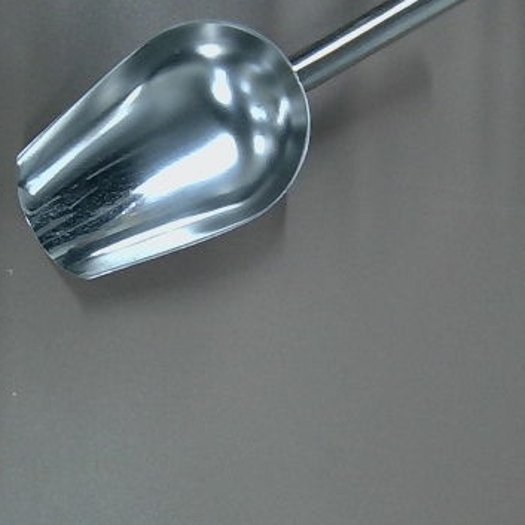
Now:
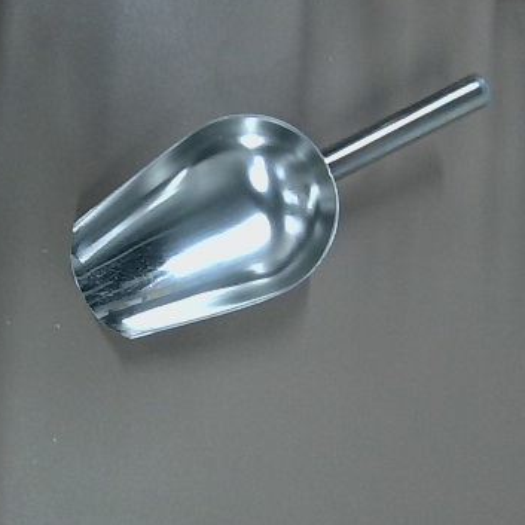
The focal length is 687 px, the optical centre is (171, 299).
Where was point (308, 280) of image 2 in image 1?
[281, 204]
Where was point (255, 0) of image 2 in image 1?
out of view
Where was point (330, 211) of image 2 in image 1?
[302, 126]
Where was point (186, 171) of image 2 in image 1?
[141, 88]
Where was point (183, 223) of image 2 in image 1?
[141, 147]
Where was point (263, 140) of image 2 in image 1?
[225, 49]
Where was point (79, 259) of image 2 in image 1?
[29, 191]
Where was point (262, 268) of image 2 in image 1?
[230, 193]
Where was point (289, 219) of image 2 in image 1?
[258, 137]
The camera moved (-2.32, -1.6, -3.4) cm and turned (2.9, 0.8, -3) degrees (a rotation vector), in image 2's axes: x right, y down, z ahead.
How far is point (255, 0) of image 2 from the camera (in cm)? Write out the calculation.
In image 1: out of view, so can't triangulate
Depth by eye ≈ 40.7 cm
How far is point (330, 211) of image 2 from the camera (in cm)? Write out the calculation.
In image 1: (302, 126)
Lens distortion: small
With the camera's turn undone = (302, 126) rotated by (-2.9, -0.8, 3) degrees = (299, 170)
Shift in y = 170 − 211 = -41 px
Pixels from centre = 170 − 299 = -129 px
Depth = (focal length × move down − pixels from centre × move ahead) / shift = (687 × (-1.6) − (-129) × (-3.4)) / (-41) = (-1099.2 − 438.6) / (-41) = -1537.8 / (-41) = 37.5 cm
